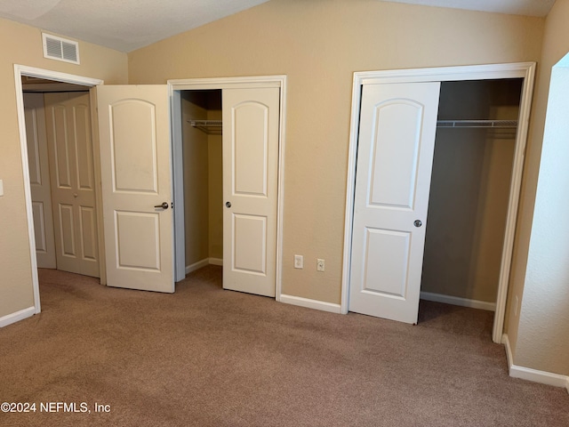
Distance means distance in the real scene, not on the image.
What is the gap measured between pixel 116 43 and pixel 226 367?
3160 mm

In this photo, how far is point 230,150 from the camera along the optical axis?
11.8 feet

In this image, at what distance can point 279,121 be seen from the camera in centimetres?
338

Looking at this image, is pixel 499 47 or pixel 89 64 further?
pixel 89 64

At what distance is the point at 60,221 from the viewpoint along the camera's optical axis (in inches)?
169

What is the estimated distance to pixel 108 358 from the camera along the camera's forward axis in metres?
2.55

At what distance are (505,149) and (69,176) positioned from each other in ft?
14.6

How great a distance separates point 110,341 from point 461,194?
3293 mm

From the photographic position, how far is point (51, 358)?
2.55m

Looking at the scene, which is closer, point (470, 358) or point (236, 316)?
point (470, 358)

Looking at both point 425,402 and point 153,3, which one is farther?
point 153,3

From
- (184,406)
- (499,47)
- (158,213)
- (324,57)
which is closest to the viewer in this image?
(184,406)

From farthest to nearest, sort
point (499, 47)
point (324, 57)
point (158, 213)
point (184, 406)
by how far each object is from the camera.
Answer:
point (158, 213)
point (324, 57)
point (499, 47)
point (184, 406)

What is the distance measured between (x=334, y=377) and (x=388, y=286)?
3.60 ft

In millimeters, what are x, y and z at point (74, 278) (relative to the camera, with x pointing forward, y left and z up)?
(4113, 2349, -730)

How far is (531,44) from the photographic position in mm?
2559

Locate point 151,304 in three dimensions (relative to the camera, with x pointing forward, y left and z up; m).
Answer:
(3.47, 1.25, -0.86)

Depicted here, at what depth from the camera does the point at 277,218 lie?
3.51 metres

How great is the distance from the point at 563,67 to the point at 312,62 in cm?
178

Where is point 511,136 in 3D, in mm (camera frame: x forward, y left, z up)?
(3264, -2013, 682)

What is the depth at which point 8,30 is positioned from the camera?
2807mm

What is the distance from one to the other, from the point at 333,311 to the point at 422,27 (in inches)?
97.2

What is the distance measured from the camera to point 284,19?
126 inches
